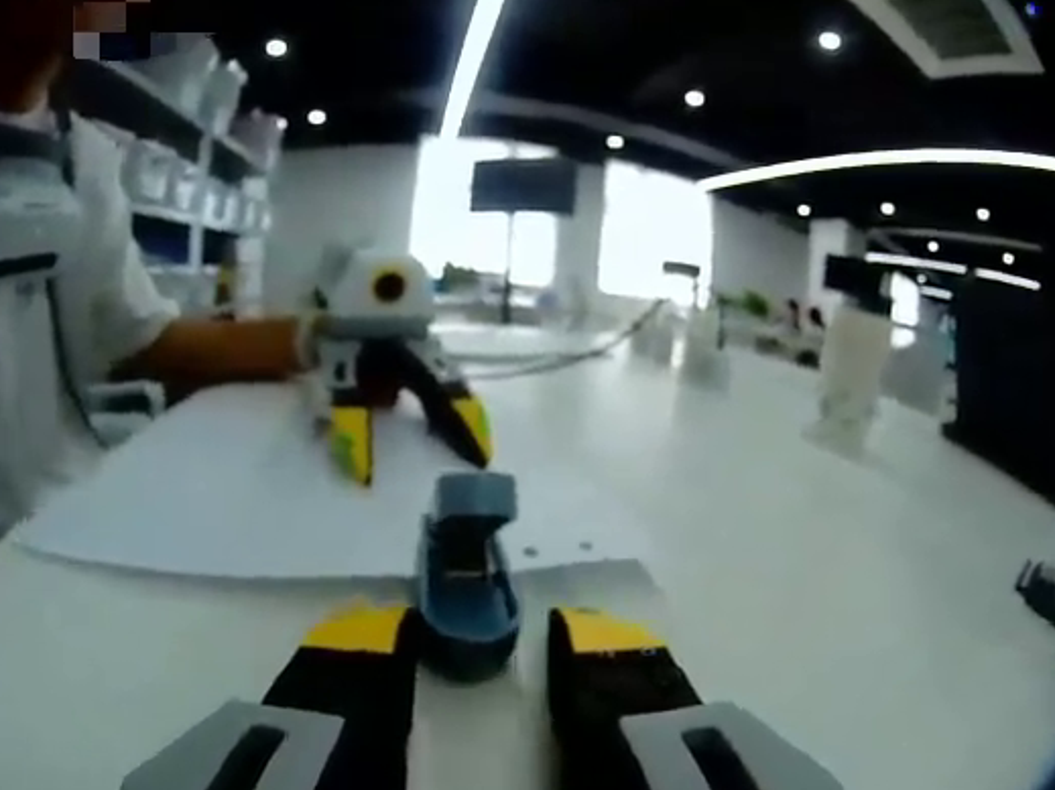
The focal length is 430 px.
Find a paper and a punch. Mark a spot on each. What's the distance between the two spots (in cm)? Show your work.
Paper: at (246, 500), depth ≈ 19.4 cm
Punch: at (470, 559), depth ≈ 11.7 cm
Difference in the image plane ≈ 11.4 cm
Depth difference = 19.4 − 11.7 = 7.7 cm
Total distance = √(difference in the image plane² + depth difference²) = √(11.4² + 7.7²) = 13.8 cm
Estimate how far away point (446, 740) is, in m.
0.09
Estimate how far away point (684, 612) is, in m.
0.13
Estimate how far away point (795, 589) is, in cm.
13.6
